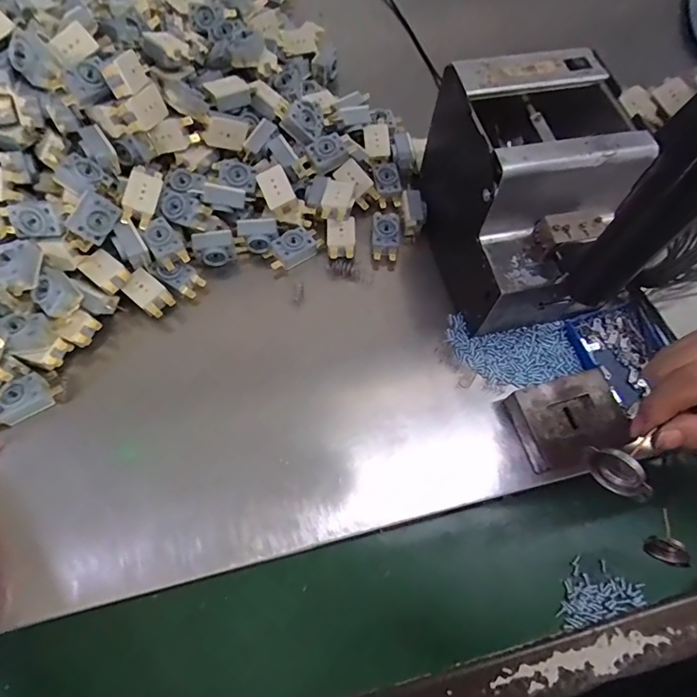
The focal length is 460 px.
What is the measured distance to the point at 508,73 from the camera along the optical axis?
35.2 centimetres

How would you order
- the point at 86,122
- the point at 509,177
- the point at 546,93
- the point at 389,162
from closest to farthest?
the point at 509,177 → the point at 546,93 → the point at 86,122 → the point at 389,162

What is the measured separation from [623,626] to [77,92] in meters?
0.607

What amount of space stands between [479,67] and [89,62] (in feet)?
1.060

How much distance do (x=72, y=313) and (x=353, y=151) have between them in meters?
0.311

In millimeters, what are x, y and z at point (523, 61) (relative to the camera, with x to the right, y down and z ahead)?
(137, -224, 355)

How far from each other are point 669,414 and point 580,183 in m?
0.184

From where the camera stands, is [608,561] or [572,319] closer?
[608,561]

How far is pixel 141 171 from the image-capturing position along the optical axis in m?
0.412

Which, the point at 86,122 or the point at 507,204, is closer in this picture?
the point at 507,204

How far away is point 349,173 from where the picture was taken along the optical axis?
0.462m

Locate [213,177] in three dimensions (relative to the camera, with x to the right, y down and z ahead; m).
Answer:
(-0.132, -0.167, 0.445)

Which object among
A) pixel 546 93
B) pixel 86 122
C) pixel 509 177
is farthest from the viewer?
pixel 86 122

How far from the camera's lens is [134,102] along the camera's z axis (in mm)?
384

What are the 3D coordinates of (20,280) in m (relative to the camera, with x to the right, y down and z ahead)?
(-0.258, -0.053, 0.359)

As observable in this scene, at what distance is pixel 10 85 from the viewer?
0.368 meters

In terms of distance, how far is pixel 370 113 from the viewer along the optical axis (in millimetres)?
490

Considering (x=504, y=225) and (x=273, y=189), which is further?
(x=273, y=189)

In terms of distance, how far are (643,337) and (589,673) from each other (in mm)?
275

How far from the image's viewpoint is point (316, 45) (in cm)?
52.6

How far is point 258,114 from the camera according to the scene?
1.515 ft

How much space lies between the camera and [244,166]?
44.1cm

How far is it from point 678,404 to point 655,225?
0.117 meters
